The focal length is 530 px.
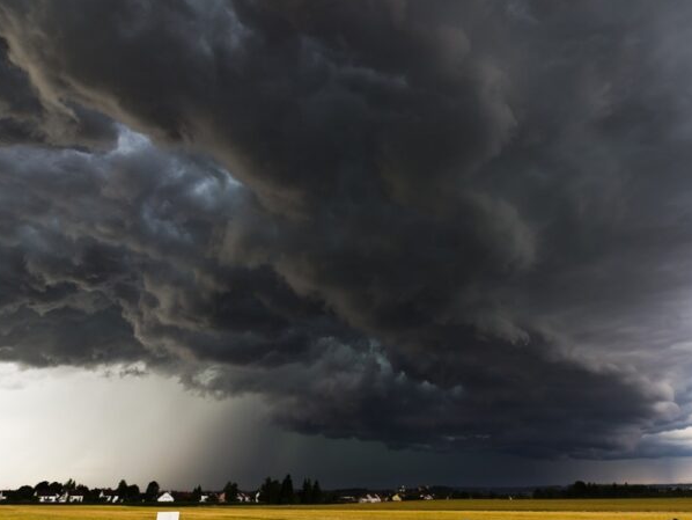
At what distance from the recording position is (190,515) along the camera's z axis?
74008 mm

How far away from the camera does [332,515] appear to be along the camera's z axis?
77.2m

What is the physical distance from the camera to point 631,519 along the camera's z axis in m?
68.2

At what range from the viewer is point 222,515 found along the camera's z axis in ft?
248

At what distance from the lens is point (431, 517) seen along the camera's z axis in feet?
258

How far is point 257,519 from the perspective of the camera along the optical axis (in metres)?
65.8
